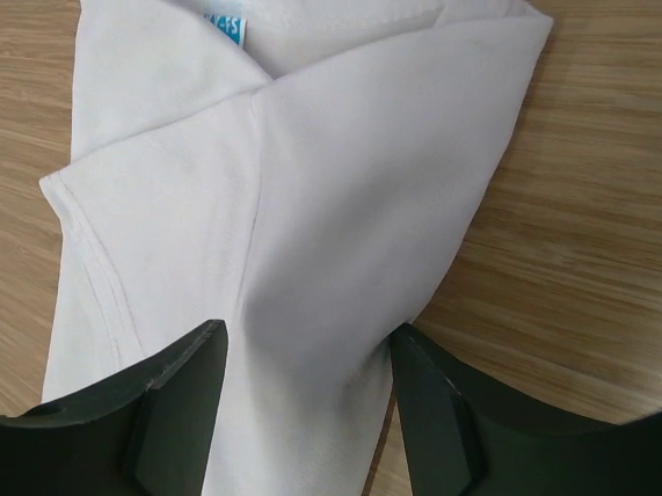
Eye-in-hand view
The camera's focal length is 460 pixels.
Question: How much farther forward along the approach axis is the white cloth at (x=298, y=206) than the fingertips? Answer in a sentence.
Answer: Moving straight along its axis, the tool tip reaches the level of the white cloth at (x=298, y=206) after 1.0 inches.

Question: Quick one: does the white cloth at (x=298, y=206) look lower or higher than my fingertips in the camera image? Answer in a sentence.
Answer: In the camera image, the white cloth at (x=298, y=206) appears higher than the fingertips.

